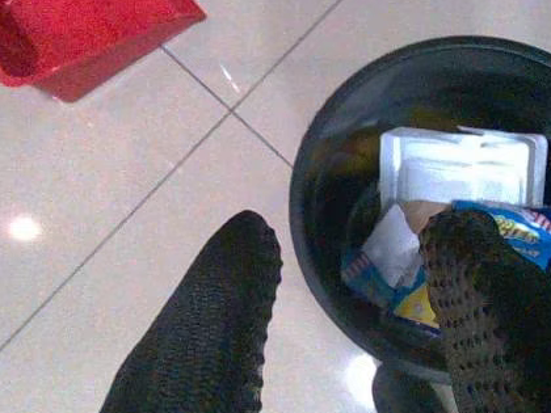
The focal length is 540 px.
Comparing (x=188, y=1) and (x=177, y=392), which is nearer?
(x=177, y=392)

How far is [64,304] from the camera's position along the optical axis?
0.688 m

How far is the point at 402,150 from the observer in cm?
45.8

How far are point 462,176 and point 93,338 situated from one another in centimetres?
48.1

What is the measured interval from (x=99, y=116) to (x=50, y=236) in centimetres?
16.9

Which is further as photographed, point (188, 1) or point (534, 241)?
point (188, 1)

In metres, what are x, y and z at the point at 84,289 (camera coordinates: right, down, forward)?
(-0.238, 0.104, 0.687)

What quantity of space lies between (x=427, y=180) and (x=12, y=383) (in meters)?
0.564

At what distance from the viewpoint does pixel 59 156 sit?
726 mm

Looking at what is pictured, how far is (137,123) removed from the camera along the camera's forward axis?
0.710 meters

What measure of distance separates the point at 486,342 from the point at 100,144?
2.299 ft

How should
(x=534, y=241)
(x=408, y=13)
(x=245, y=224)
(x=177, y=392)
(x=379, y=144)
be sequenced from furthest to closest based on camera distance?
1. (x=408, y=13)
2. (x=379, y=144)
3. (x=534, y=241)
4. (x=245, y=224)
5. (x=177, y=392)

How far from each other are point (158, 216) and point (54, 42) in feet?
0.967

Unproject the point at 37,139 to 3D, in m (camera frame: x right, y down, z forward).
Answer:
(-0.318, -0.090, 0.736)

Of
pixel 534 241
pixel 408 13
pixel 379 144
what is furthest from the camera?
pixel 408 13

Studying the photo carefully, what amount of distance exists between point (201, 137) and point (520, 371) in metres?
0.647

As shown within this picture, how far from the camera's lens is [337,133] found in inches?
18.23

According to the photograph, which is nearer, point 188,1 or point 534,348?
point 534,348

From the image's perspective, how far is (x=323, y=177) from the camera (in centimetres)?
47.3

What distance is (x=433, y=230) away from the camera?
97mm

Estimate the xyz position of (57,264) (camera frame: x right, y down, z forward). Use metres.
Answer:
(-0.277, 0.074, 0.700)

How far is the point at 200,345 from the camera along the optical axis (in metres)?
0.065

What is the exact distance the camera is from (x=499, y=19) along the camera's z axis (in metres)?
0.627
